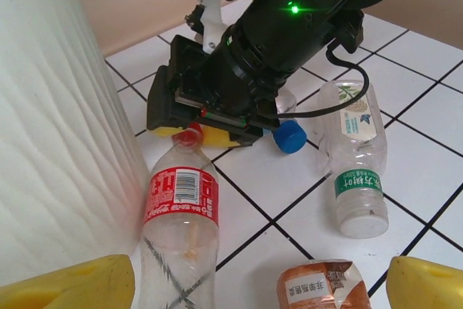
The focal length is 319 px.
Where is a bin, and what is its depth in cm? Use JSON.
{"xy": [56, 121], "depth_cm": 17.2}
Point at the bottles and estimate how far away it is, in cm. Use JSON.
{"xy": [180, 235], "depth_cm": 23.8}
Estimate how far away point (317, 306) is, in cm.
19.1
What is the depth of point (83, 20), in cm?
20.2
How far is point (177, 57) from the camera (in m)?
0.25
